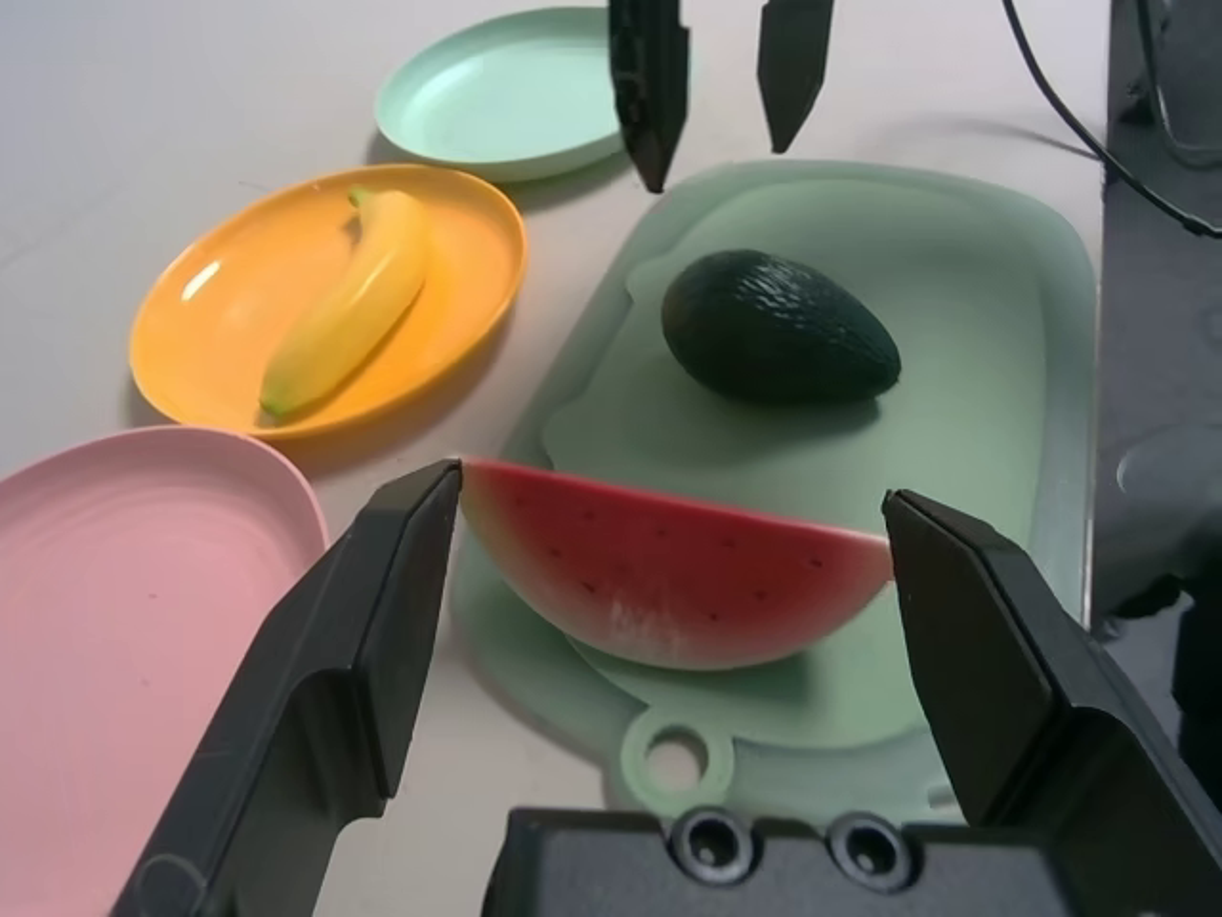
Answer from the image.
### The watermelon, length end to end? A rough figure will do. Spell it out.
Eleven centimetres

### depth of the banana
A rough figure will do. Spell it out.
Thirty-four centimetres

### Please check if the avocado's width goes beyond 8.8 centimetres. (yes/no)
No

### Which is further off, the mint green plate at pixel column 506, row 100 or the watermelon?
The mint green plate

### length the avocado please
A rough figure will do. Spell it out.
Eight centimetres

